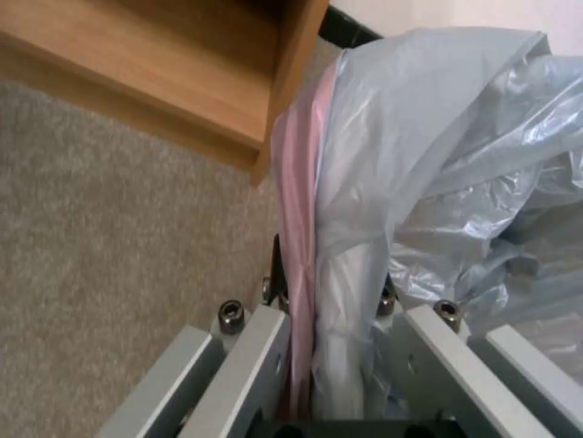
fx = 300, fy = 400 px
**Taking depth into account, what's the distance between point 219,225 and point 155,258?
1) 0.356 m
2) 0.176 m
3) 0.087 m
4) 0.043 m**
3

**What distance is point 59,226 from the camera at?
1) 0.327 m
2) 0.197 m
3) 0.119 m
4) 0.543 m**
1

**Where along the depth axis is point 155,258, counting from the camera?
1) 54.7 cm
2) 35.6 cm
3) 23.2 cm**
2

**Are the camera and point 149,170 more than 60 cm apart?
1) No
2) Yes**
1

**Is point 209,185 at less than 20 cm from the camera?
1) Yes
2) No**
2

